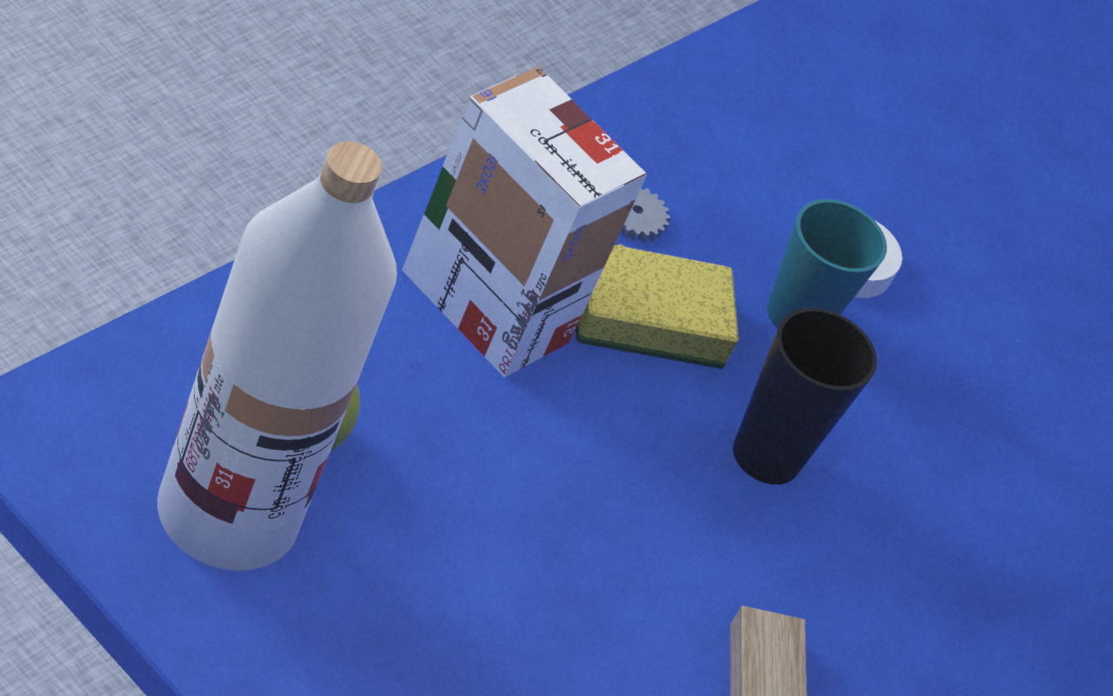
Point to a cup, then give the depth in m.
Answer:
[826,258], 2.066 m

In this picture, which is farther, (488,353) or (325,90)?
(325,90)

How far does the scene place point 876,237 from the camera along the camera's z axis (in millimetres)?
2032

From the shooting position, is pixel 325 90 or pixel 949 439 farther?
pixel 325 90

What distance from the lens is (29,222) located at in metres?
3.058

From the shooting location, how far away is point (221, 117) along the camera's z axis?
10.623 feet

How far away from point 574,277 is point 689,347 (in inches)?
4.93

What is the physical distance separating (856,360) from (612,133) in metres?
0.308

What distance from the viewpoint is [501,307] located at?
6.332 ft

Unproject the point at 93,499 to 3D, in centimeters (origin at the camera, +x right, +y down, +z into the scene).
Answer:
(-27.7, 9.1, 179.4)

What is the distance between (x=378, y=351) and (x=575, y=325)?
0.439 ft

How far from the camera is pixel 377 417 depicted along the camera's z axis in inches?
74.90

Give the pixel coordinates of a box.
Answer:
(522,220)

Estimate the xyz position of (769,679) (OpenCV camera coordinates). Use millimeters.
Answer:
(130, 202, 1830)

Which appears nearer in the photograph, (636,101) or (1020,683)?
(1020,683)

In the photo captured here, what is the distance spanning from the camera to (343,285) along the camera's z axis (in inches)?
63.79

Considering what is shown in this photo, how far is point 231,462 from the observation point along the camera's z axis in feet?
5.642

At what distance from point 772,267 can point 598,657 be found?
1.262ft

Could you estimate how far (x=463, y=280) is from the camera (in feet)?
6.390
